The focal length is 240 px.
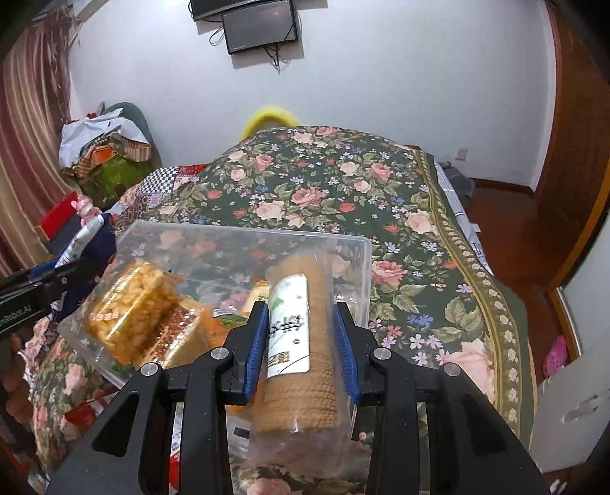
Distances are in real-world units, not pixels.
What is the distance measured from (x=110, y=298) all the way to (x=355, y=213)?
0.359 metres

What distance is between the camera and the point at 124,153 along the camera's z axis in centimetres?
112.7

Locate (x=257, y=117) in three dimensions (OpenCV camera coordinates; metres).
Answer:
(-0.240, -0.810, 1.237)

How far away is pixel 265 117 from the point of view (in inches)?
48.27

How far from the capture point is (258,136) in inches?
23.11

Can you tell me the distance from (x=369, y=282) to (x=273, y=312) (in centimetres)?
7.0

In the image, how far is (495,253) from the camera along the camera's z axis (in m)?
0.931

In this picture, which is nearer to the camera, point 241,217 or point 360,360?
point 360,360

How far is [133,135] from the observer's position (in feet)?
3.666

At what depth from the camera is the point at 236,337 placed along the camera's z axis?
3.47 inches

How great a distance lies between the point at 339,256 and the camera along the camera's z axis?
0.586 feet

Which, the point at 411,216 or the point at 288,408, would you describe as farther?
the point at 411,216

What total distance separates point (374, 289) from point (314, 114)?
4.221 ft

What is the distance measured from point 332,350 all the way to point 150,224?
22.4 centimetres

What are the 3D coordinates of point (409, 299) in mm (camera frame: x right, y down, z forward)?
(113, 48, 218)

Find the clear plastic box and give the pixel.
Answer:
[243, 232]

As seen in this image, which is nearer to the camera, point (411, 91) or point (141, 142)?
point (411, 91)

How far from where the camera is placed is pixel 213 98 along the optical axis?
115.5cm
